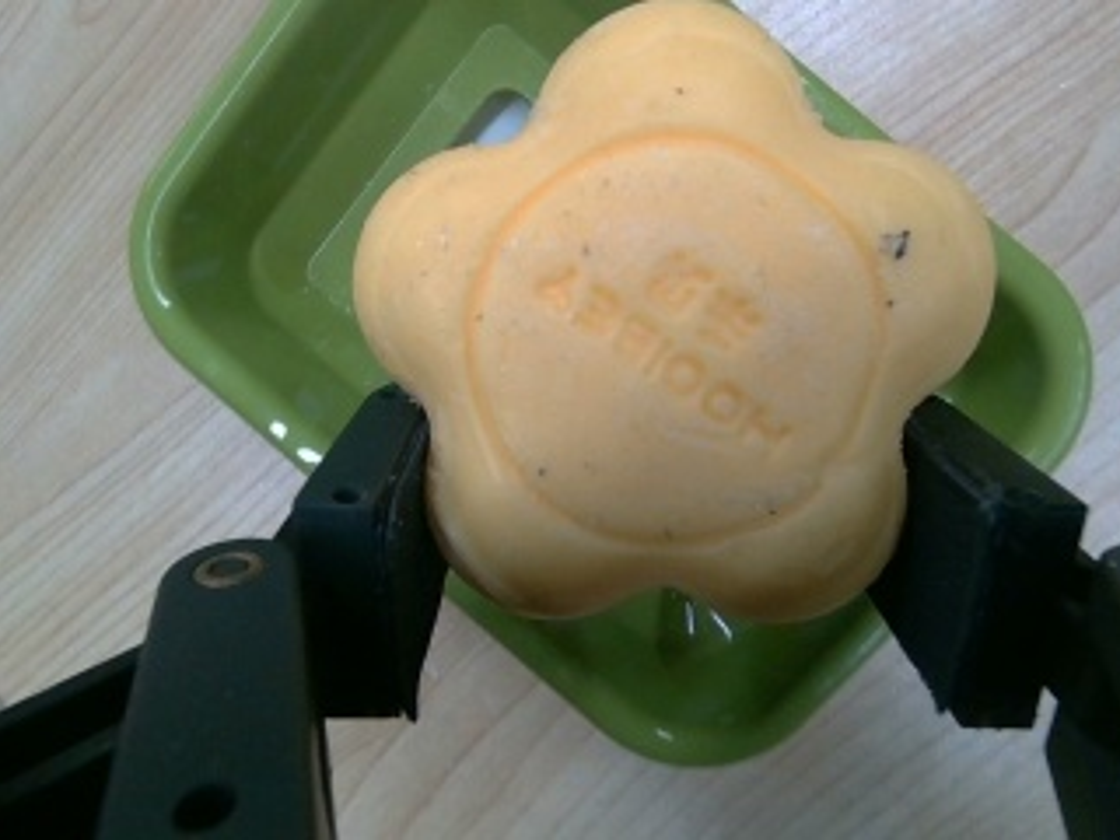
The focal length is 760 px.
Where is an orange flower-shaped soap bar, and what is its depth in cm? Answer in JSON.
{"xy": [677, 285], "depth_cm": 5.9}
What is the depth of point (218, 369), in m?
0.112
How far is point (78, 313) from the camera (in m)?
0.157
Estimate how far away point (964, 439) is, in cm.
7.9
